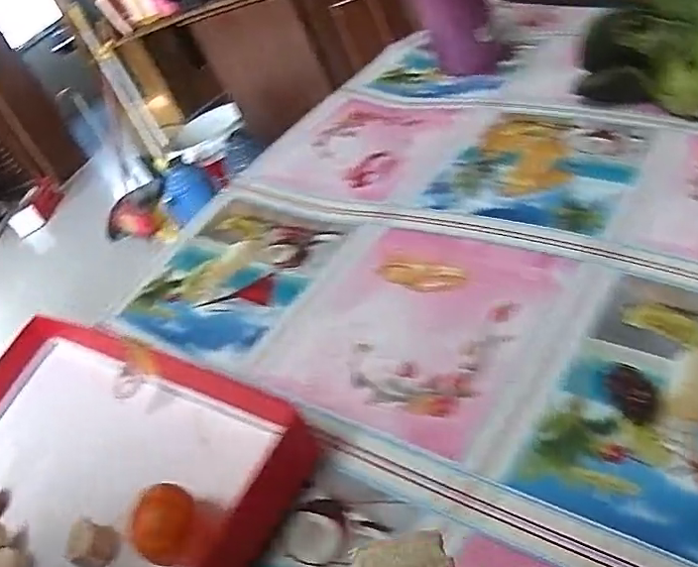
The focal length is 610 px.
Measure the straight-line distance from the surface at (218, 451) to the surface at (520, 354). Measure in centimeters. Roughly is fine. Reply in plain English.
distance from the surface at (218, 451) to the surface at (520, 354) is roughly 15 cm
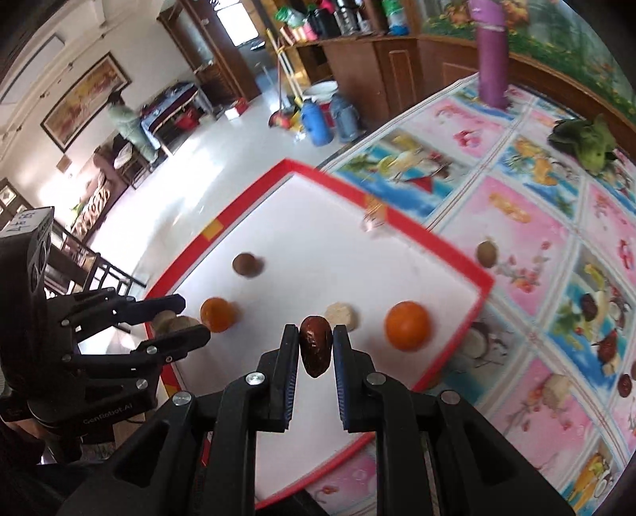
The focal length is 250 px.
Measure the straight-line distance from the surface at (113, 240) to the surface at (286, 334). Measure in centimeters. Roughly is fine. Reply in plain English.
distance from the surface at (113, 240) to the surface at (286, 334) is roughly 330 cm
